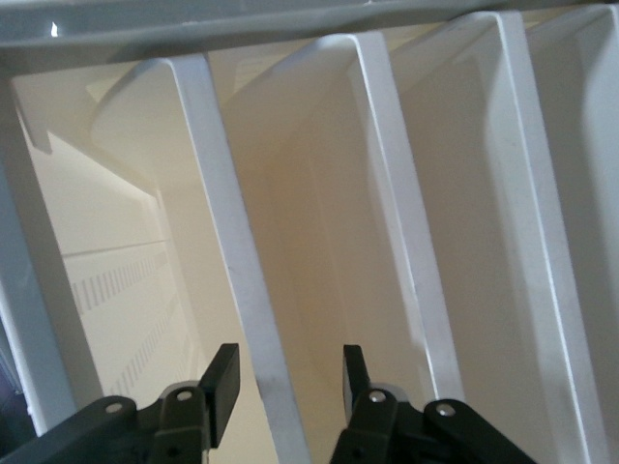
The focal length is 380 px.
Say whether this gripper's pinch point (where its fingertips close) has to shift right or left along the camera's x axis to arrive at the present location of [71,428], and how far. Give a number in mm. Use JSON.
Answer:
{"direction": "left", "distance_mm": 54}

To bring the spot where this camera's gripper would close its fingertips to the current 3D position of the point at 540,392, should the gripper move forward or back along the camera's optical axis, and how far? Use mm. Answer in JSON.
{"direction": "forward", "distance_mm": 25}

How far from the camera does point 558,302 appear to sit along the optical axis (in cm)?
16.7

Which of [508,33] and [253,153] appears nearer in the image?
[508,33]

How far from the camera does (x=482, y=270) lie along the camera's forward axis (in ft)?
0.69

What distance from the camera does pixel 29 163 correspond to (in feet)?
0.40

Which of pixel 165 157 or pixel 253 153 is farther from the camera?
pixel 253 153

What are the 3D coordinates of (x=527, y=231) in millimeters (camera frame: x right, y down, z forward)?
(100, -2, 174)

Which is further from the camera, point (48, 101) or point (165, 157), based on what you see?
point (165, 157)

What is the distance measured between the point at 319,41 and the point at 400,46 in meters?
0.05

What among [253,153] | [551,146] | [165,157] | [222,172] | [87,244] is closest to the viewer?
[222,172]

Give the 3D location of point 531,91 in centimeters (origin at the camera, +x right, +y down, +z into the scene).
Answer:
(9.5, -6.3, 16.1)

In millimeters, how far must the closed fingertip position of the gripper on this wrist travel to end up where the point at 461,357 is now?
140

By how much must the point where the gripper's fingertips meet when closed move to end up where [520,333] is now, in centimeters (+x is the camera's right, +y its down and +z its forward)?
(11.9, -1.1, 2.9)

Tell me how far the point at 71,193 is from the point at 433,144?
194mm

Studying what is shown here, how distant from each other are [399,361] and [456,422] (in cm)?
8.0

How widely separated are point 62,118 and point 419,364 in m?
0.18

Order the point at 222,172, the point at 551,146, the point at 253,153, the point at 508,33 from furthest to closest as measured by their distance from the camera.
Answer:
the point at 253,153, the point at 551,146, the point at 508,33, the point at 222,172

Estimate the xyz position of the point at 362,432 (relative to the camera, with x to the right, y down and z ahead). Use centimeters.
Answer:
(1.2, 4.9, 9.2)

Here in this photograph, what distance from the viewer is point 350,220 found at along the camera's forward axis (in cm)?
21.0

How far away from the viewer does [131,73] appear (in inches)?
5.24

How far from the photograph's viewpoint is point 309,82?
6.83 inches

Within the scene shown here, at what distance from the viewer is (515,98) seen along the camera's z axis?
0.16 meters

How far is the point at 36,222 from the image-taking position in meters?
0.12

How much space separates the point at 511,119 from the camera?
0.546 ft

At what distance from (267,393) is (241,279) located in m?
0.04

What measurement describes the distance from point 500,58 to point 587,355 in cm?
13.8
